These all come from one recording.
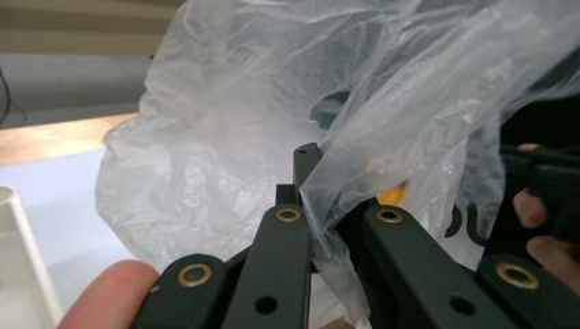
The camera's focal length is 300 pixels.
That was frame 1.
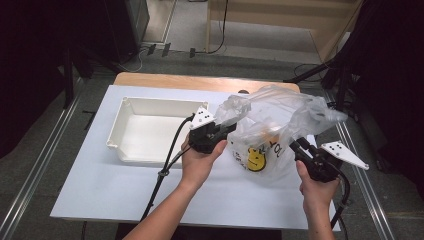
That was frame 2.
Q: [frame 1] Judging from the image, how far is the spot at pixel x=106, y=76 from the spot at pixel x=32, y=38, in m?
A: Approximately 0.73m.
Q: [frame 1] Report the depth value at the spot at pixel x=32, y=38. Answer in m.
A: Approximately 1.12m.
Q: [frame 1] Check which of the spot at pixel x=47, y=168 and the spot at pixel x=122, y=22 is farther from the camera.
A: The spot at pixel x=122, y=22.
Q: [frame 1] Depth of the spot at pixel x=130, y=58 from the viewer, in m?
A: Approximately 2.11m.
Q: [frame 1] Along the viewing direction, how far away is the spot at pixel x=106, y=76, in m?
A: Approximately 1.83m.
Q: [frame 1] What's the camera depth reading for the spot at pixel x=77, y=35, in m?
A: Approximately 1.21m.
